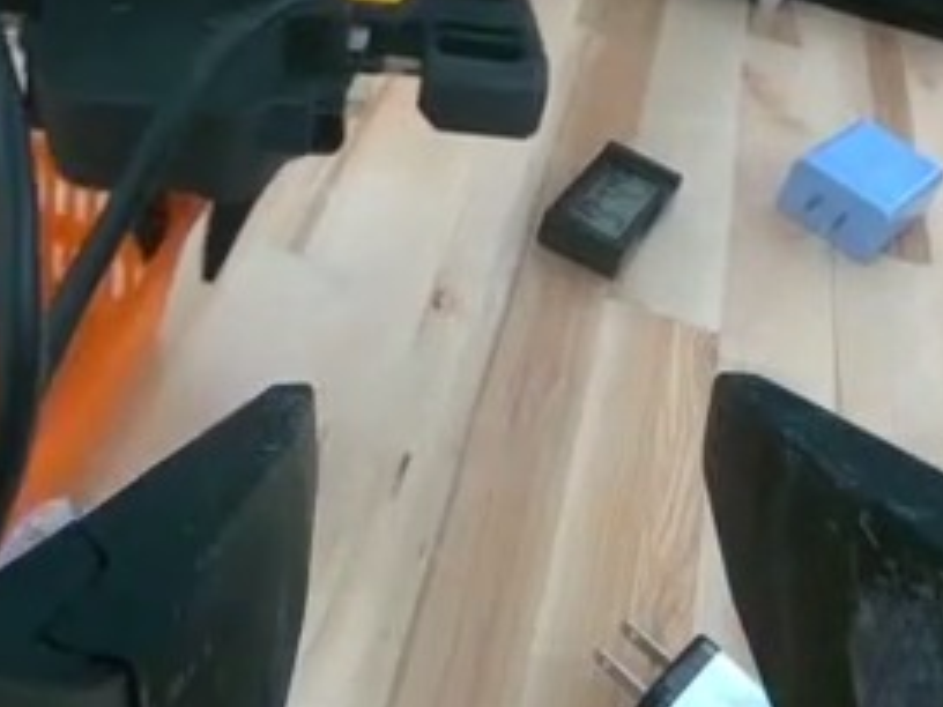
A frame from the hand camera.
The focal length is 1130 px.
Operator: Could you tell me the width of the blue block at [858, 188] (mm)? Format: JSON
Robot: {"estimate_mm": 49}
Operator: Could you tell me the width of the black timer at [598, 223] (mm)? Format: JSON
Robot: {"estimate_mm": 35}
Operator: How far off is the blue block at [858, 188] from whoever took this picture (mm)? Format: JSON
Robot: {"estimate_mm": 455}
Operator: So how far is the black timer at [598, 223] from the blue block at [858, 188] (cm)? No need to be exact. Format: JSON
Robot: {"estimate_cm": 11}
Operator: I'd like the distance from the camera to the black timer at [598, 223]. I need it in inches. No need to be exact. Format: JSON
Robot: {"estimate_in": 17}
